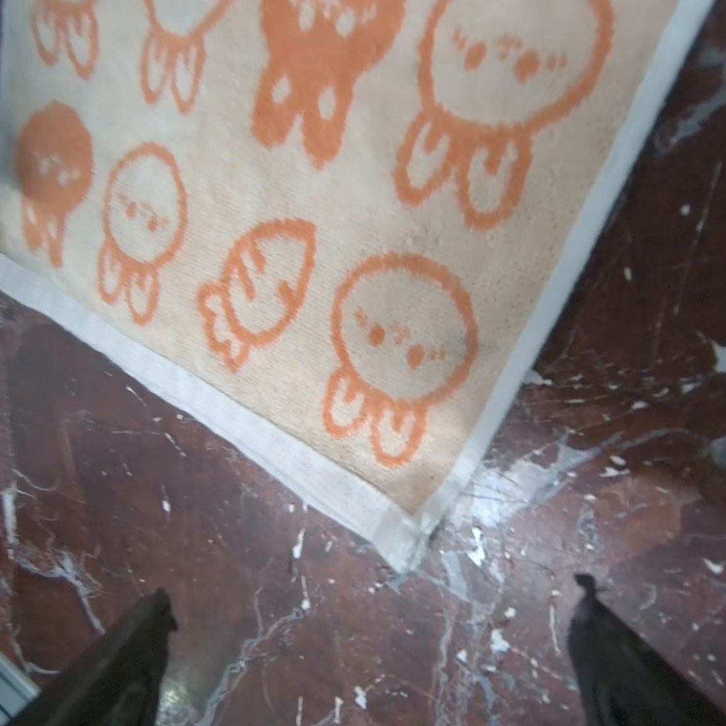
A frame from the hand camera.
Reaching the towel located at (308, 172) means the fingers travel 17 mm left, 75 mm up and 102 mm forward.
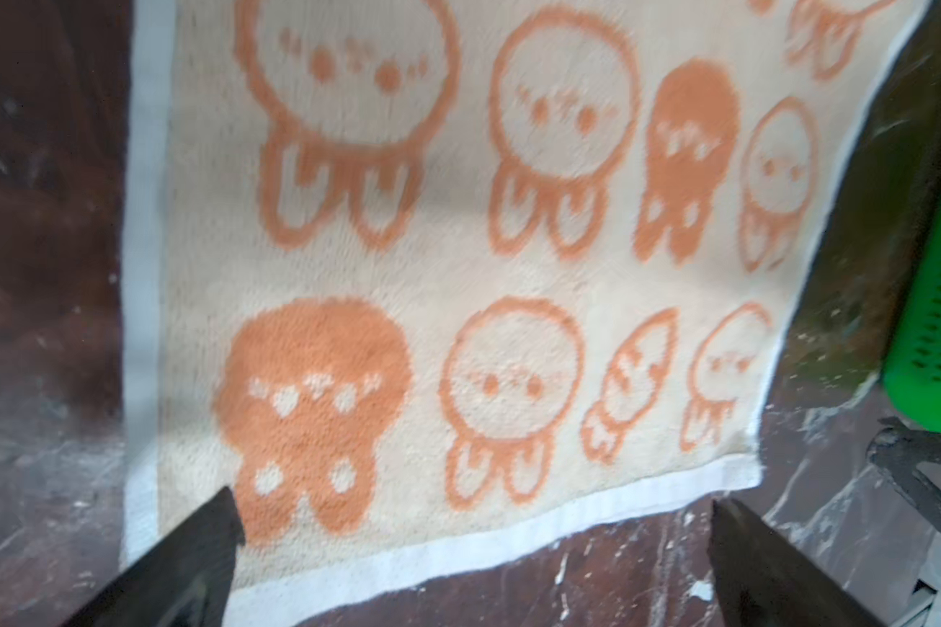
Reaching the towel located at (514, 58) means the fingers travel 14 mm right, 72 mm up and 80 mm forward.
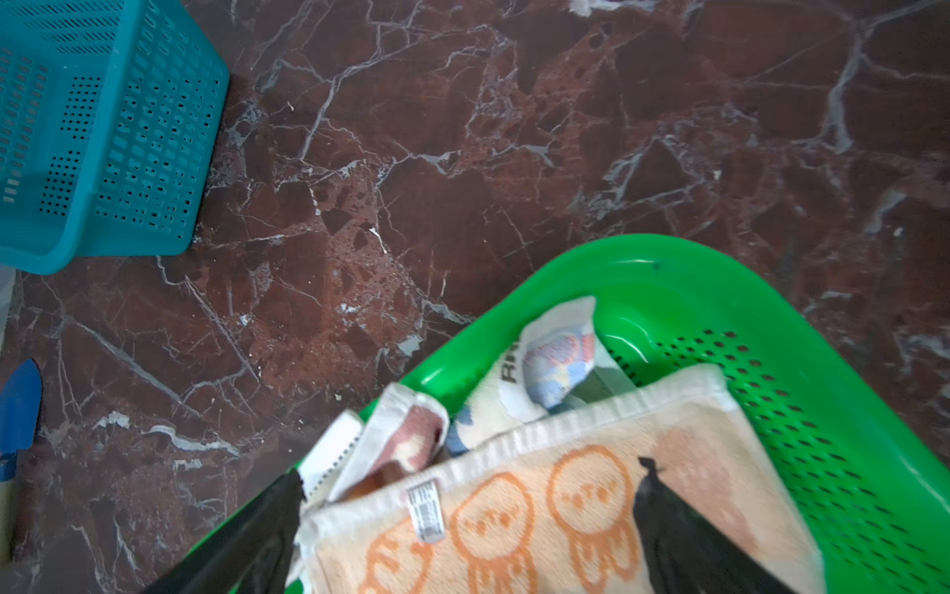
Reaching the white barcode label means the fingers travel 18 mm left, 70 mm down and 48 mm forward.
